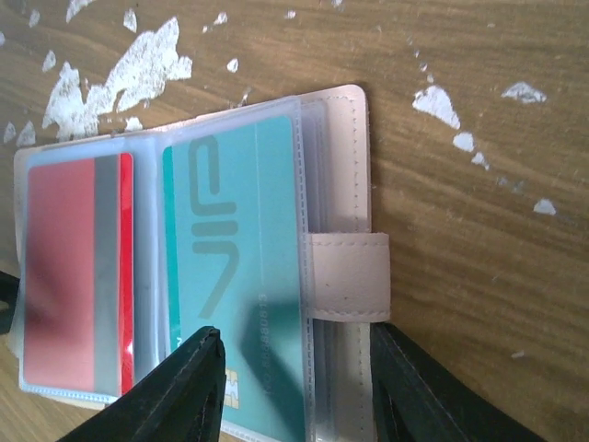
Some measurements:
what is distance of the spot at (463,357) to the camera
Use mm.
88 mm or so.
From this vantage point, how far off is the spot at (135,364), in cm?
Its depth is about 12.4 cm.
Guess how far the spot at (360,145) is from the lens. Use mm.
97 mm, roughly.
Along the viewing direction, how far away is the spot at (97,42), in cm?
About 15.4 cm from the camera.
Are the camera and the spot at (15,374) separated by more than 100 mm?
Yes
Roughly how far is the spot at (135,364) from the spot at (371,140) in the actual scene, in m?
I get 0.108 m.
